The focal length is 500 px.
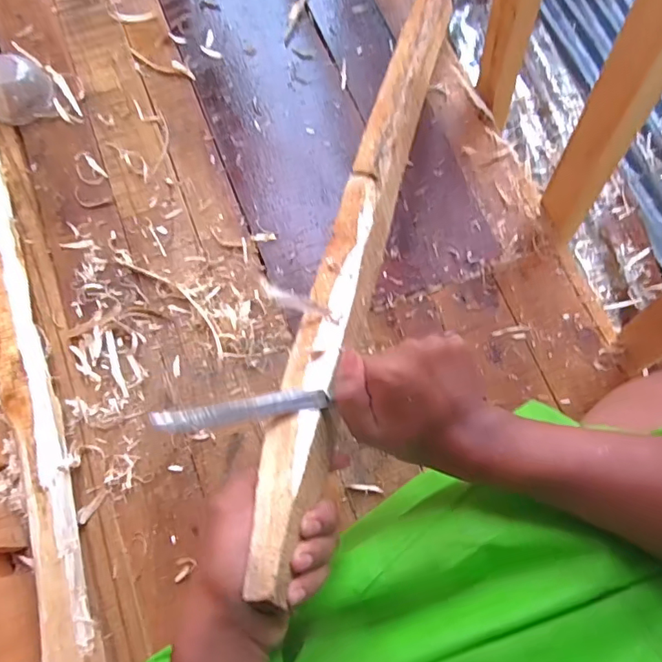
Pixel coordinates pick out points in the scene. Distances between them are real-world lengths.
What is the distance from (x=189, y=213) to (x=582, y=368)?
523 mm

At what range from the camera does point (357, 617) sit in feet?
1.026

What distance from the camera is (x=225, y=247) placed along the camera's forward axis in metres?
0.668

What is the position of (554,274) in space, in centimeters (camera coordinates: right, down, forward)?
(27.7, -6.5, 61.5)

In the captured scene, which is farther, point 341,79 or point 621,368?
point 341,79

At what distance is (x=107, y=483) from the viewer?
1.829 feet

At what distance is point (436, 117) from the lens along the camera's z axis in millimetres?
708

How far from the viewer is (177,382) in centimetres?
60.2

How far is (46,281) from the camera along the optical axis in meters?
0.670

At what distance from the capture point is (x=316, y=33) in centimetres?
79.2

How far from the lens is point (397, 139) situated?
1.811ft

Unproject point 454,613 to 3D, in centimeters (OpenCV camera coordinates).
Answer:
(8.2, 19.0, 30.7)

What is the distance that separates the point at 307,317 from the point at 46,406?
1.180 feet

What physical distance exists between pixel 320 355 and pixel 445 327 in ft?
0.907

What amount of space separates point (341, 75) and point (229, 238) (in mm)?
284

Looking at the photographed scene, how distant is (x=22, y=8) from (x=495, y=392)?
903 mm

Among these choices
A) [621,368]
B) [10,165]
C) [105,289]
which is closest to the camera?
[621,368]

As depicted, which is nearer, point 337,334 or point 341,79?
point 337,334

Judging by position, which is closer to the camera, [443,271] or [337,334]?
[337,334]

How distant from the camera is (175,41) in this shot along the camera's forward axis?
81.3cm

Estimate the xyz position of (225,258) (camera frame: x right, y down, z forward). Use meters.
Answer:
(-0.128, -0.083, 0.662)

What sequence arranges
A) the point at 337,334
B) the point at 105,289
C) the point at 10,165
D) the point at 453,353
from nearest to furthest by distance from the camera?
the point at 453,353 < the point at 337,334 < the point at 105,289 < the point at 10,165

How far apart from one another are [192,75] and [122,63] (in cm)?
10.8
